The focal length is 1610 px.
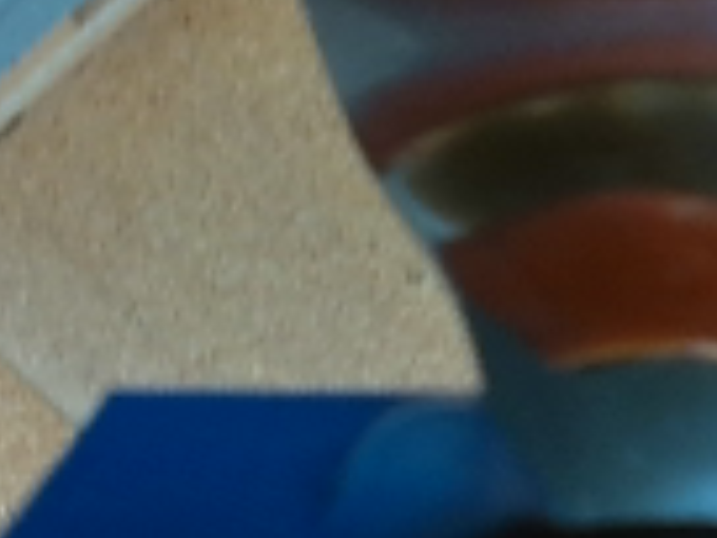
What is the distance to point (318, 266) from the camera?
38.5 centimetres

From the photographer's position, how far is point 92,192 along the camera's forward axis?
39.3cm

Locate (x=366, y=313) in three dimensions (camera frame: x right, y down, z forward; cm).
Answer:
(0.2, 1.1, 38.1)

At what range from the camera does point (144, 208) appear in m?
0.39

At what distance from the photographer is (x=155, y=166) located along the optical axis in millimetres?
393

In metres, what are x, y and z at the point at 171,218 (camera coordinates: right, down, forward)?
(-0.044, -0.012, 0.390)

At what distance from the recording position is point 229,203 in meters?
0.39

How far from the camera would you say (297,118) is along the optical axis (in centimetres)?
39.2

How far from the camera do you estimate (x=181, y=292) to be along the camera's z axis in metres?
0.39

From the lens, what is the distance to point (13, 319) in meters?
0.39

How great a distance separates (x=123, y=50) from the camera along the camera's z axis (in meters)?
0.40

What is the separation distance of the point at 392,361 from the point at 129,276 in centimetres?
6.6

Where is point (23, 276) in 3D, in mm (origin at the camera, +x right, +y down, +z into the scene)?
(-78, 2, 391)
